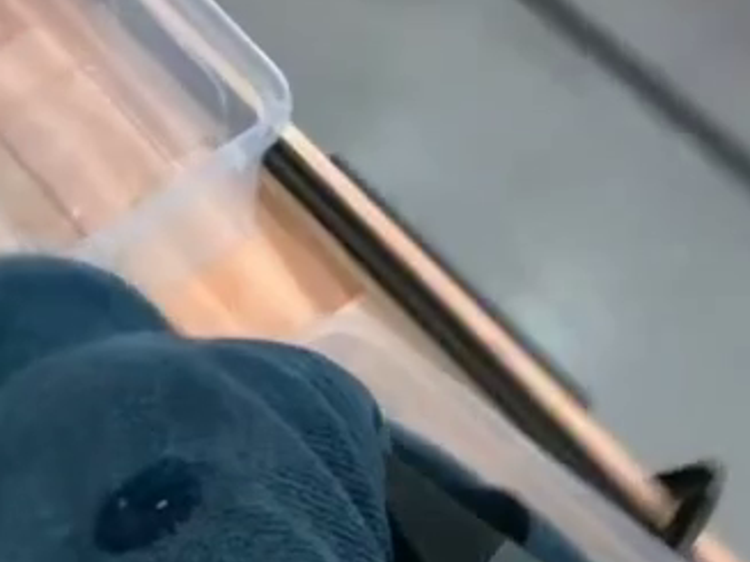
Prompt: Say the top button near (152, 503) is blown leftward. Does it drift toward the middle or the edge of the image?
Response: The edge.

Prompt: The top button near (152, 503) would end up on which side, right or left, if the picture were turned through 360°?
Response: Left.

